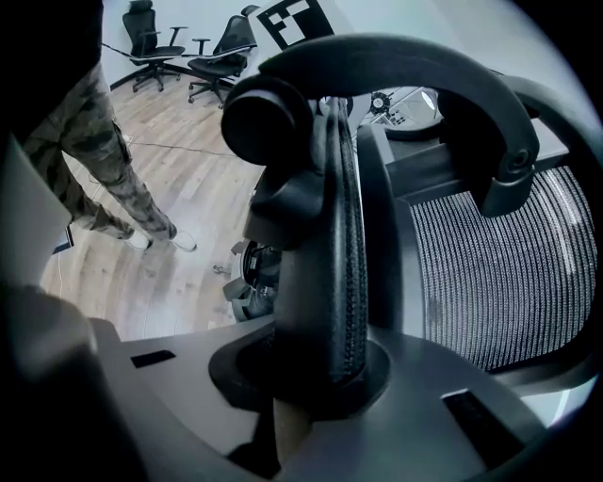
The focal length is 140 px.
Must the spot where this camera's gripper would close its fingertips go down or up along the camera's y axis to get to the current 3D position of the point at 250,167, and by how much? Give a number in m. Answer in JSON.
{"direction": "up", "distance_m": 0.723}

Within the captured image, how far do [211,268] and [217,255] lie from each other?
0.318 ft

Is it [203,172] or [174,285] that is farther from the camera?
[203,172]

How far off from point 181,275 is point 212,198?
591 millimetres

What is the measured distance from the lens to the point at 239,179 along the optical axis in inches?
43.69

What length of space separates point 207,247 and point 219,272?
0.622ft

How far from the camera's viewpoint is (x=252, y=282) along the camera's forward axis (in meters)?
0.342

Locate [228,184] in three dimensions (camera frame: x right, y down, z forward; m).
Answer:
(-0.604, -0.442, 1.043)

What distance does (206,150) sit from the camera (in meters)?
0.992

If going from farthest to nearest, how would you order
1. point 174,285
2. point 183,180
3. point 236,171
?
1. point 236,171
2. point 183,180
3. point 174,285

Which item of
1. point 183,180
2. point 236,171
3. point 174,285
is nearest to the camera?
point 174,285

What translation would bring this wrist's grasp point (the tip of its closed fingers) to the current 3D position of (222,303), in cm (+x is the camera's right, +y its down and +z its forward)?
(-51.9, 37.3, 71.3)

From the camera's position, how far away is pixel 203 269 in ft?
2.652

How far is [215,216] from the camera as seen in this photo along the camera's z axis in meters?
0.939

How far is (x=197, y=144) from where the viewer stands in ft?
3.116

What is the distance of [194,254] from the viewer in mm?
799

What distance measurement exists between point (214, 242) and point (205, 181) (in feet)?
1.643

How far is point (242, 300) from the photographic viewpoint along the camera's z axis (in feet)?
1.338

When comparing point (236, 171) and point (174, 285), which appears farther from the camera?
point (236, 171)

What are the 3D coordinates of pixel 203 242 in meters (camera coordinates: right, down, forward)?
(-0.674, 0.023, 0.850)

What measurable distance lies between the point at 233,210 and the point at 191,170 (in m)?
0.483

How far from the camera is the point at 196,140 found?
3.114 ft

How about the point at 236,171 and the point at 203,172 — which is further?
the point at 236,171

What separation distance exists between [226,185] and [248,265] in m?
0.977

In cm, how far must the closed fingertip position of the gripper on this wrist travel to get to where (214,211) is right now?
108.4

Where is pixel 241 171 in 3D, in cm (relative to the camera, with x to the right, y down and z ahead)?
(-54.0, -59.8, 113.7)
